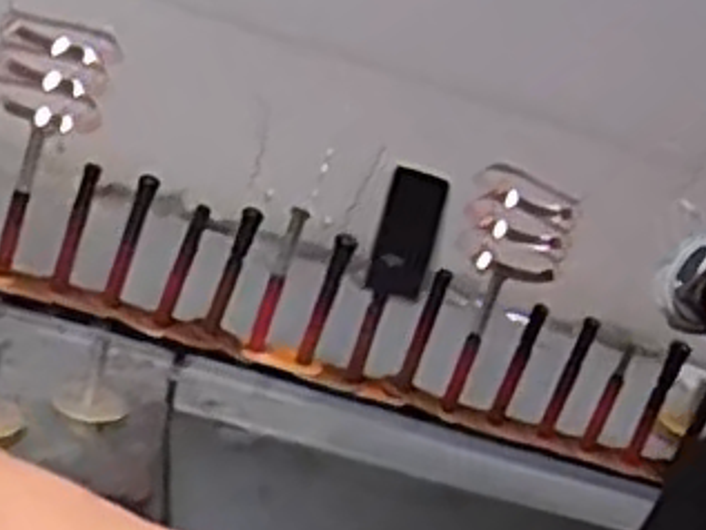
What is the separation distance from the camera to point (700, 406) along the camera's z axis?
4.193ft

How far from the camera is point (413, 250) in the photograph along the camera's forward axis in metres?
1.484

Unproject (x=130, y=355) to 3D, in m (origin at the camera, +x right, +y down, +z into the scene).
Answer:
(-0.210, 0.085, 1.197)

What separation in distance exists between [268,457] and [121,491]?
17.3 centimetres

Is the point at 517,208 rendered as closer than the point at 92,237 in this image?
Yes

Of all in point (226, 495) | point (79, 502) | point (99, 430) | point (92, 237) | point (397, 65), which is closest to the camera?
point (79, 502)

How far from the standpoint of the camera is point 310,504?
1.168 metres

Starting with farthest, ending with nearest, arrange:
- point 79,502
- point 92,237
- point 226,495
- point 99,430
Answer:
1. point 92,237
2. point 226,495
3. point 99,430
4. point 79,502

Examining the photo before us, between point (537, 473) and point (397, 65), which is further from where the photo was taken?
point (397, 65)

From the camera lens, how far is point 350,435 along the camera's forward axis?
117.4cm

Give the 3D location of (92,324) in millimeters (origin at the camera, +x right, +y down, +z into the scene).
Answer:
(-246, 56, 1200)

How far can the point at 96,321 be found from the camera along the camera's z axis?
1.208m

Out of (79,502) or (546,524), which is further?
(546,524)

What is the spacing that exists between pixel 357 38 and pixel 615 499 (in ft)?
2.314

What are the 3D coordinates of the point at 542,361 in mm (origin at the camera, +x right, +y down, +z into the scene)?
(221, 113, 1465)

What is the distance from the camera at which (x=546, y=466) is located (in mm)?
1217

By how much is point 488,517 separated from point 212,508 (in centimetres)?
26.1

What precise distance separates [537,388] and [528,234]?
0.366m

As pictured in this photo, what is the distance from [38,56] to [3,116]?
68 millimetres

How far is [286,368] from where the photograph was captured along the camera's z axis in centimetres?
120.9

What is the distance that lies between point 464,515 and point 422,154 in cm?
69.2

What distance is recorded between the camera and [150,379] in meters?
1.180

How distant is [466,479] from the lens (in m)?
1.158
